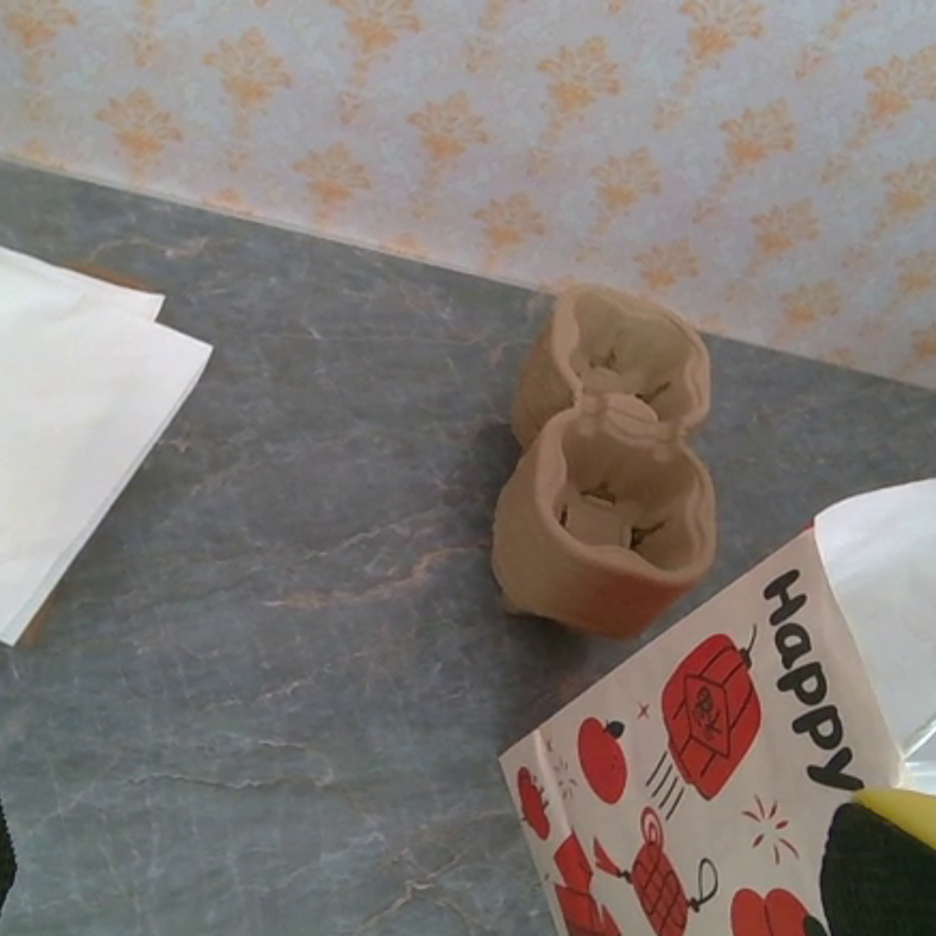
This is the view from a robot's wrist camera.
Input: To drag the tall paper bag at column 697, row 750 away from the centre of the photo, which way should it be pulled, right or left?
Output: right
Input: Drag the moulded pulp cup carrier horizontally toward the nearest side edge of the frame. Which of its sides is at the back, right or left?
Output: left
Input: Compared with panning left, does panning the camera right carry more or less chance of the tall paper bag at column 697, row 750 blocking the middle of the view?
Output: more
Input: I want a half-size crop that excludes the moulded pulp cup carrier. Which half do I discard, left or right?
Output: right
